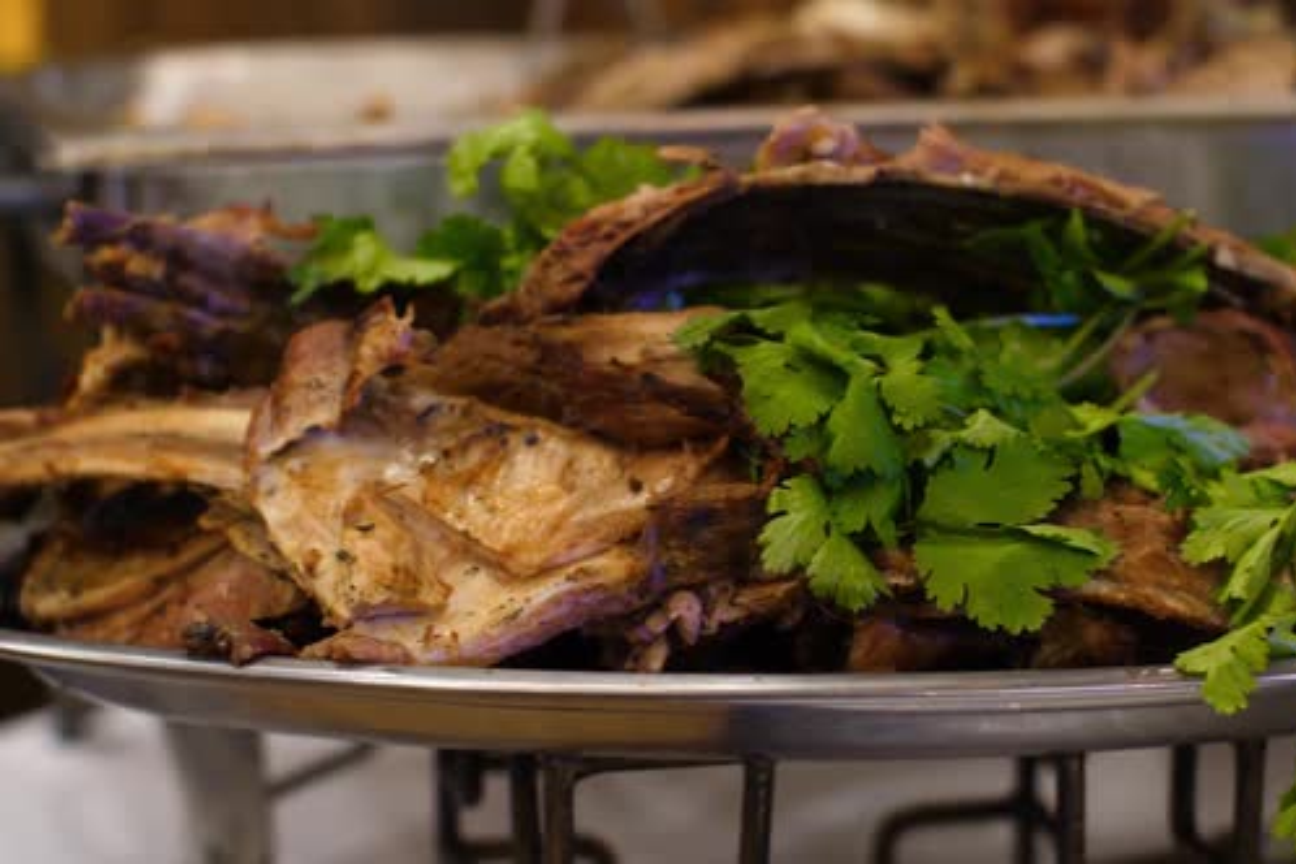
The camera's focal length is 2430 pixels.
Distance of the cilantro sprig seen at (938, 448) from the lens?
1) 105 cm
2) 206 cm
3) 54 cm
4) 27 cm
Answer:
3)
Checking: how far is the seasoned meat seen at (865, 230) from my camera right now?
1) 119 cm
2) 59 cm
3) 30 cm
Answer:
2)
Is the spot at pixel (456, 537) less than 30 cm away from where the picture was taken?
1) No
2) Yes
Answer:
1)
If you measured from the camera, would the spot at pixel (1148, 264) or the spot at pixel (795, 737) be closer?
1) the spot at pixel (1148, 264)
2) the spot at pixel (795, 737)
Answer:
2)
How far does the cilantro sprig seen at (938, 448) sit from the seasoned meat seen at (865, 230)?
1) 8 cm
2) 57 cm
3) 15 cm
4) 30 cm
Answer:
1)
